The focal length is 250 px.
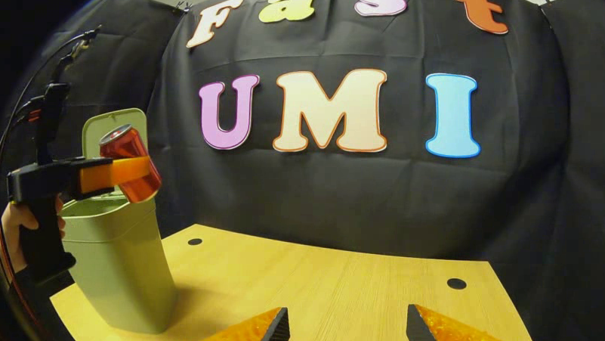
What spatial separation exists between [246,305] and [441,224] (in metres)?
0.514

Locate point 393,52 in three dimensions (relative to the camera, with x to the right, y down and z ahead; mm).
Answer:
(230, -392, 600)

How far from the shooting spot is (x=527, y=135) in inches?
17.66

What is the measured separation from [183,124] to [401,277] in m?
0.928

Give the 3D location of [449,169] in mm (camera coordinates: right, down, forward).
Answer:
(355, -18, 540)

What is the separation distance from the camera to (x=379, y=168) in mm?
609

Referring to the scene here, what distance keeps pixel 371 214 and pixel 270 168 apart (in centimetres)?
32.1

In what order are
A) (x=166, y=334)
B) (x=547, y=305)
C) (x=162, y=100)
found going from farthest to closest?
(x=162, y=100), (x=547, y=305), (x=166, y=334)

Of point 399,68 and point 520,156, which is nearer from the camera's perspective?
point 520,156

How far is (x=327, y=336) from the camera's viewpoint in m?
0.282

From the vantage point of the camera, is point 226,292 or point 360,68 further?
point 360,68

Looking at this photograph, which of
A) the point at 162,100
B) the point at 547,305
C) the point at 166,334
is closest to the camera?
the point at 166,334

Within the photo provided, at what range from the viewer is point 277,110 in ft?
2.349

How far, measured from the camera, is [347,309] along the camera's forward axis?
34.9cm

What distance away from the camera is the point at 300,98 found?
684mm

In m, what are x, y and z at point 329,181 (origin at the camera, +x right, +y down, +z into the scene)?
(0.072, 0.030, 0.661)

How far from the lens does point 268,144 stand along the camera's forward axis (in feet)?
2.395

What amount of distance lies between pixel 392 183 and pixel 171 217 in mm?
878

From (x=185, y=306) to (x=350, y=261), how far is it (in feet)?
1.264

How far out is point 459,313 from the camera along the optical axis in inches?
11.72

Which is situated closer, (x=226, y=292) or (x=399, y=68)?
(x=226, y=292)

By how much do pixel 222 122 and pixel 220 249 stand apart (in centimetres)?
46.1

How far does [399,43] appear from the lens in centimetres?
59.7
